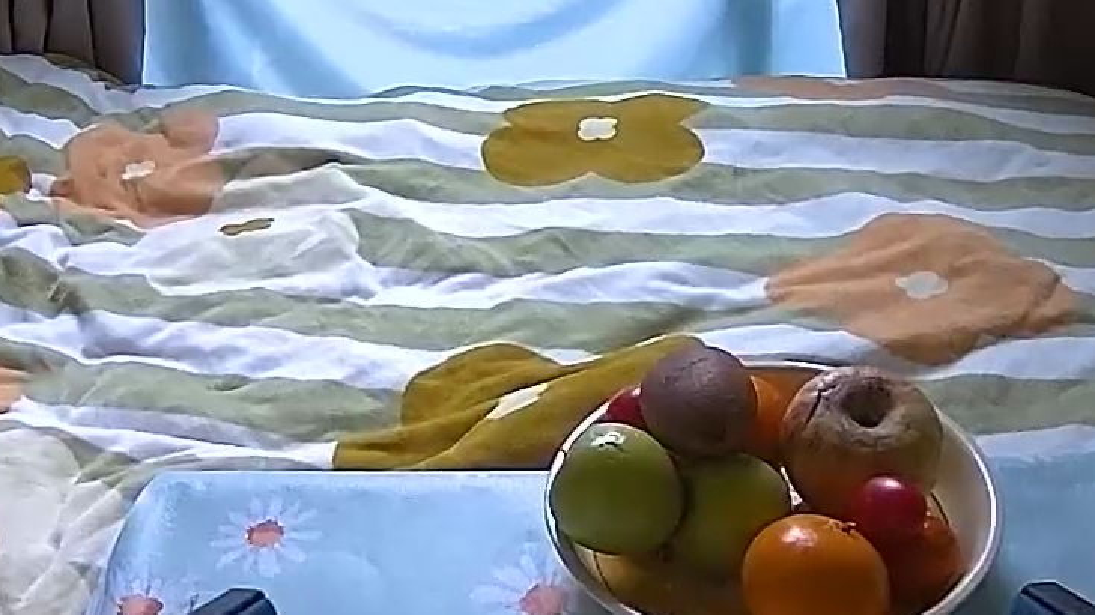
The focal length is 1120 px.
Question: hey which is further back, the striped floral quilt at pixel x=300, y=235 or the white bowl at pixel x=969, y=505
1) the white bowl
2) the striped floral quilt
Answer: 2

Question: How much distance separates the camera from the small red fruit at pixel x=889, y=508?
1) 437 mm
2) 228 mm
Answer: 1

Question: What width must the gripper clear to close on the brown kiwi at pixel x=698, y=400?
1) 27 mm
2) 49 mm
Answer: 2

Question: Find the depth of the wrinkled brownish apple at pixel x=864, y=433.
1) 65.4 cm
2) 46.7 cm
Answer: 2

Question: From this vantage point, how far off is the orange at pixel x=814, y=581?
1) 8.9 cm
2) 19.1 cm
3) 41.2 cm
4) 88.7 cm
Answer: 3

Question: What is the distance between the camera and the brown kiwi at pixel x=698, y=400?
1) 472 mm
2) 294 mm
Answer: 1

